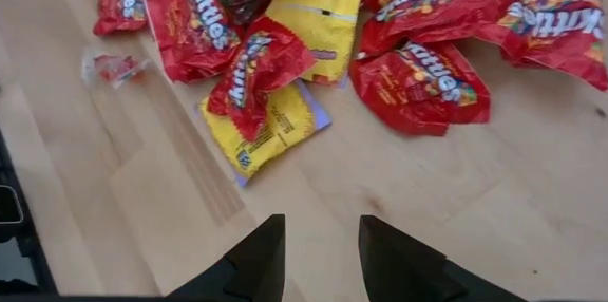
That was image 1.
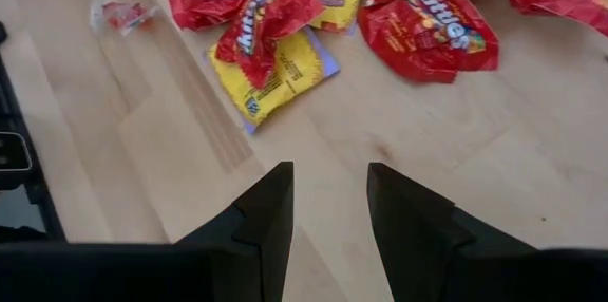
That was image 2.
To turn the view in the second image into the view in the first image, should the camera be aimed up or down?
up
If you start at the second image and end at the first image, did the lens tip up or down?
up
